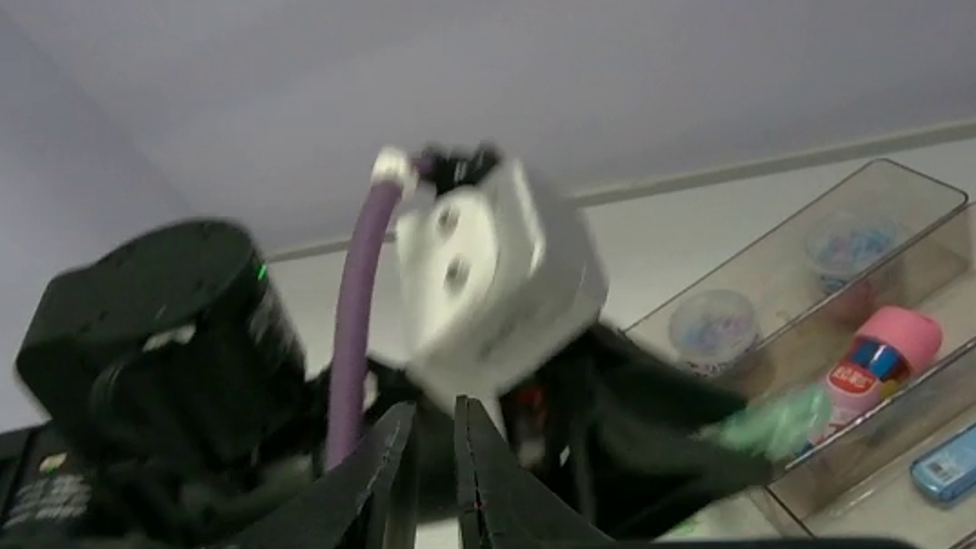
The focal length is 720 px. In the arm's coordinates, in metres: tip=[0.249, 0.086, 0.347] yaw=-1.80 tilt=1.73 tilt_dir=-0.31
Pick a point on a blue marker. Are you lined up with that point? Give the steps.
Blue marker: pixel (973, 459)
Spot straight below the gripper: below the image
Error right in the image ~ 0.160 m
Error up in the image ~ 0.147 m
Image right, in the arm's axes = (cos(yaw), sin(yaw)) = (cos(-1.80), sin(-1.80)) = (-0.227, -0.974)
Image up, in the arm's axes = (-sin(yaw), cos(yaw)) = (0.974, -0.227)
Move = error right * image right + error up * image up = 0.160 * (-0.227, -0.974) + 0.147 * (0.974, -0.227) = (0.107, -0.189) m
New position = tip + move = (0.249, 0.086) + (0.107, -0.189) = (0.356, -0.103) m
Distance to move = sqrt(0.107**2 + (-0.189)**2) = 0.217 m
Lined up (within 0.02 m)? 0.217 >= 0.02, so no
